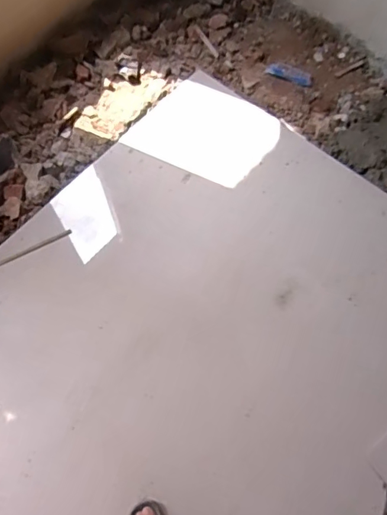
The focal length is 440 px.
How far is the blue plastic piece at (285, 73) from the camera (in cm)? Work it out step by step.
Edge pixels: (267, 66), (312, 82)
Actual size: about 17.9 cm
Size in pixels = sqrt((312 - 267)^2 + (82 - 66)^2) = 48 px
Depth = focal length * actual size / size in pixels = 440 * 17.9 / 48 = 164.1 cm
